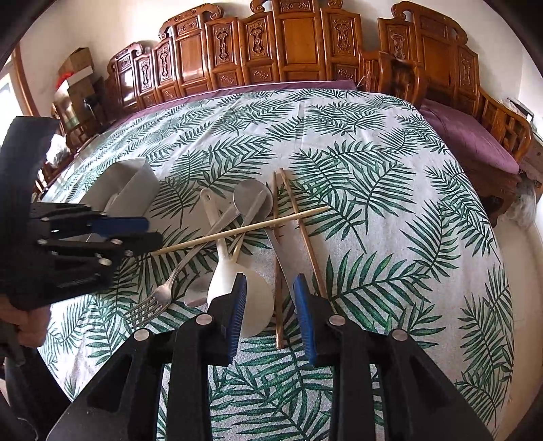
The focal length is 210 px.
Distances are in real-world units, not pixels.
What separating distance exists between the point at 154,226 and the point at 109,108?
2.049m

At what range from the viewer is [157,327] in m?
0.163

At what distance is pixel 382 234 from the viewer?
19.2 centimetres

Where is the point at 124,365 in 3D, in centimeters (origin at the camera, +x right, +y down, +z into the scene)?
(-5.1, 4.8, 4.8)

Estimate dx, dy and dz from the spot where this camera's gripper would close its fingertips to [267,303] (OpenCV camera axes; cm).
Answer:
(-0.3, 2.3, 3.0)

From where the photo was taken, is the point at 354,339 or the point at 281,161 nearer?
the point at 354,339

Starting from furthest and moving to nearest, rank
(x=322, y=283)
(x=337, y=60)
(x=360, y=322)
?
1. (x=337, y=60)
2. (x=322, y=283)
3. (x=360, y=322)

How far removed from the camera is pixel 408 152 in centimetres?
27.2

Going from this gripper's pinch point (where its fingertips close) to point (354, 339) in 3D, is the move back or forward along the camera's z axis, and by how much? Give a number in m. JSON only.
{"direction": "back", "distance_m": 0.062}

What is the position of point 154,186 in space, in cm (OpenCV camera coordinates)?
(-17.3, -6.4, 27.4)

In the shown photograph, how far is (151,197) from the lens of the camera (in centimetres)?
27.1

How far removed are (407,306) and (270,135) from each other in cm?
32.2

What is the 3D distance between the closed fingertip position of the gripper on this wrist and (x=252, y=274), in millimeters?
46

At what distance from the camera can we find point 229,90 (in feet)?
3.229

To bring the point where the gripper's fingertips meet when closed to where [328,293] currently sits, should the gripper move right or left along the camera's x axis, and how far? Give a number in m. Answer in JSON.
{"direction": "right", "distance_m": 0.048}

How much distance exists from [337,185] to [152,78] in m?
1.683

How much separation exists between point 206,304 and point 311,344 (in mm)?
128

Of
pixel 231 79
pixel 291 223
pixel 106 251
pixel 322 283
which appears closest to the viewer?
pixel 106 251

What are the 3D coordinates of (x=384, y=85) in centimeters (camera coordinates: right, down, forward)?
(35.8, -45.0, 46.6)

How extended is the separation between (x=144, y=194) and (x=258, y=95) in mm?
441

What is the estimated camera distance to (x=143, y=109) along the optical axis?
1266mm

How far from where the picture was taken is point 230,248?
0.204 metres

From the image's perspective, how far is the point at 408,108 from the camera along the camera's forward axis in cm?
39.3

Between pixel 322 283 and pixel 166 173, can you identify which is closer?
pixel 322 283

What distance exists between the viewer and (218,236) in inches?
8.27

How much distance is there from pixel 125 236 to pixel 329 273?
6.90 inches

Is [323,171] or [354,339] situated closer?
[354,339]
